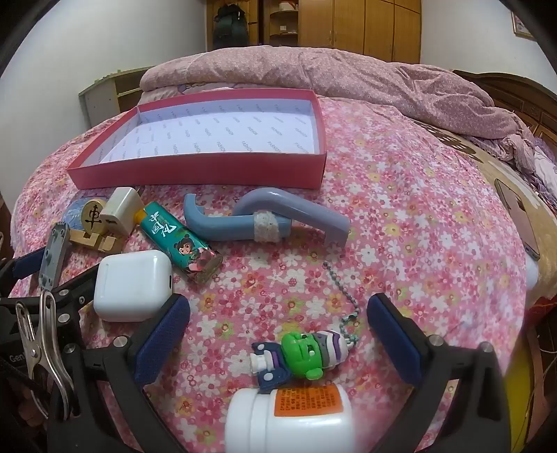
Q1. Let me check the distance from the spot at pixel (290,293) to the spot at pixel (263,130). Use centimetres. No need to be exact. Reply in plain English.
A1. A string stretched from the spot at pixel (290,293) to the spot at pixel (263,130) would measure 19 centimeters.

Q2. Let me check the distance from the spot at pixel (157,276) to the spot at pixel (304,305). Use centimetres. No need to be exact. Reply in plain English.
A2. A string stretched from the spot at pixel (157,276) to the spot at pixel (304,305) would measure 8 centimeters.

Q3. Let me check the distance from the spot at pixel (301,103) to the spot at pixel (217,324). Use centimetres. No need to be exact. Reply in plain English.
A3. A string stretched from the spot at pixel (301,103) to the spot at pixel (217,324) would measure 27 centimeters.

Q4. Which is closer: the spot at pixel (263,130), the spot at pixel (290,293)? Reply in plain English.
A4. When the spot at pixel (263,130) and the spot at pixel (290,293) are compared by distance to the camera, the closer is the spot at pixel (290,293).

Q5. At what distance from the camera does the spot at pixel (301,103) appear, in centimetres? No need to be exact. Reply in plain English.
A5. Relative to the camera, the spot at pixel (301,103) sits at a depth of 25 centimeters.

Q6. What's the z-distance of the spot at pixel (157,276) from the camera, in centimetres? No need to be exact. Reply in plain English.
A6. From the viewpoint of this photo, the spot at pixel (157,276) is 10 centimeters away.

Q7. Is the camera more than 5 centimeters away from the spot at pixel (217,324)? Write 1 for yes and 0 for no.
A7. 1

